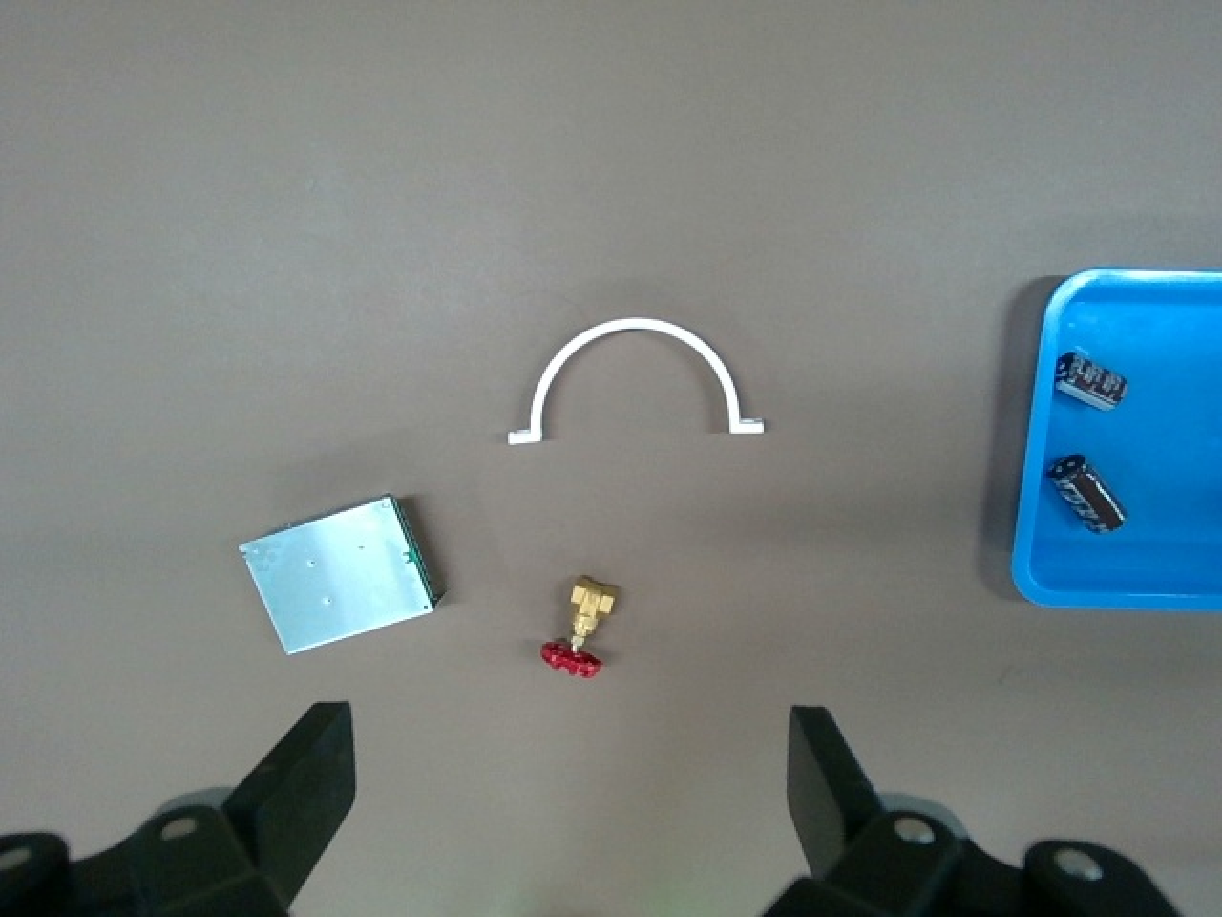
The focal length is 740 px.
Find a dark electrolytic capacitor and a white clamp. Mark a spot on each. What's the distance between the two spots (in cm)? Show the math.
Dark electrolytic capacitor: pixel (1075, 478), depth ≈ 57.2 cm
White clamp: pixel (739, 425), depth ≈ 57.2 cm
Difference in the image plane ≈ 26.6 cm
Depth difference = 57.2 − 57.2 = 0.0 cm
Distance = √(difference in the image plane² + depth difference²) = √(26.6² + 0.0²) = 26.6 cm
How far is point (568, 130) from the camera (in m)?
0.556
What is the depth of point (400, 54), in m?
0.547
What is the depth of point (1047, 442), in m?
0.591
